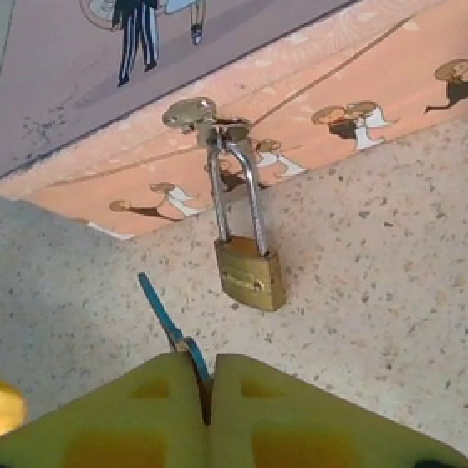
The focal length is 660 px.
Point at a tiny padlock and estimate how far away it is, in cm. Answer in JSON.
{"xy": [251, 276], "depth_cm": 26.7}
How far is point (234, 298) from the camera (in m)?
0.278
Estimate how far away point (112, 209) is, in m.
0.315
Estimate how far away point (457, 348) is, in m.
0.223
